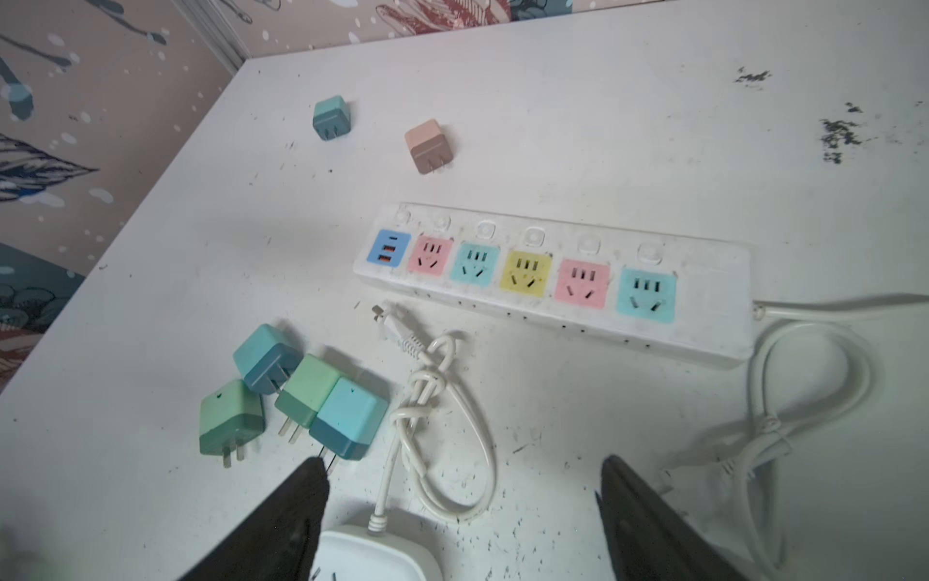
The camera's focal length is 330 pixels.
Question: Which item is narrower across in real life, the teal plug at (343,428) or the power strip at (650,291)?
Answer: The teal plug

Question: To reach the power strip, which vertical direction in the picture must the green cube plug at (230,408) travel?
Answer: Up

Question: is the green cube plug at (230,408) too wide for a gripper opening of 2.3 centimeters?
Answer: Yes

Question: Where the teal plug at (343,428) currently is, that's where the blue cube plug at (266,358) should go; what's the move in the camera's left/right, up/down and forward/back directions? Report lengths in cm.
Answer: Right 8.2 centimeters, down 4.0 centimeters and back 4.2 centimeters

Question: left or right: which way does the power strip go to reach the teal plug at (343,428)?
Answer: Left

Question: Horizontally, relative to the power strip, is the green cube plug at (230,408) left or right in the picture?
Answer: Left

